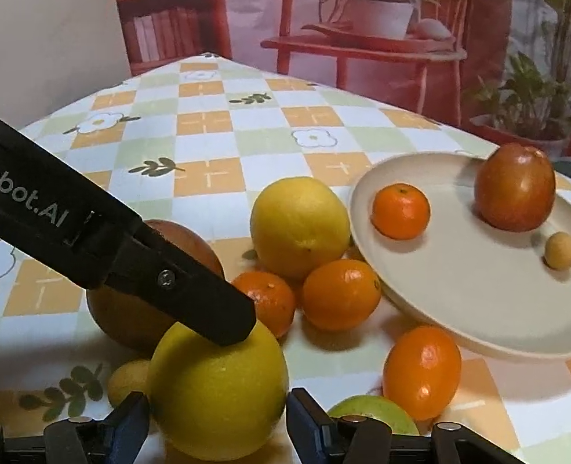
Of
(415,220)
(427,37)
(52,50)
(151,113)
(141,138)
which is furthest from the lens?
(52,50)

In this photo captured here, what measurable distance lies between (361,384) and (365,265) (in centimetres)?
5.9

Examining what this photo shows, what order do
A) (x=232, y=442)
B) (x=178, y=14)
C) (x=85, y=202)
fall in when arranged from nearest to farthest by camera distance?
(x=85, y=202)
(x=232, y=442)
(x=178, y=14)

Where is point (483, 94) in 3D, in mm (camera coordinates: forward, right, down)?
(943, 485, -345)

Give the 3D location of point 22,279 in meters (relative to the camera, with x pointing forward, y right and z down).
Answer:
(0.252, -0.176, 0.027)

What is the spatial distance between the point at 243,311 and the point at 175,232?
0.077 meters

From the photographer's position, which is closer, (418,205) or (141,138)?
(418,205)

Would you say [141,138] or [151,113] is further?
[151,113]

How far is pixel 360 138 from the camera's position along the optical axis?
0.405 m

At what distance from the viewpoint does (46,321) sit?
225 millimetres

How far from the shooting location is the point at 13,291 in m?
0.244

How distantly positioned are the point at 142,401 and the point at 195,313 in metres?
0.035

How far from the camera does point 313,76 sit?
89.7 centimetres

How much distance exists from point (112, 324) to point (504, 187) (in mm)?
256

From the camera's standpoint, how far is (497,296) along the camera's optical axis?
0.243 metres

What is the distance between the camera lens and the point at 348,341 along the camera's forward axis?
21.9cm

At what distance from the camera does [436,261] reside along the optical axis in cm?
26.4

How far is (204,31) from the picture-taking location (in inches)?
31.42

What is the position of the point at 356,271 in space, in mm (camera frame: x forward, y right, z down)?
(212, 35, 19)

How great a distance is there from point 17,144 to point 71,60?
121.5 centimetres

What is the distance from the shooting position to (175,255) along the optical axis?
0.115m

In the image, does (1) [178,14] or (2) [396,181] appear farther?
(1) [178,14]

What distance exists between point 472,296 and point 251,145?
0.233 meters
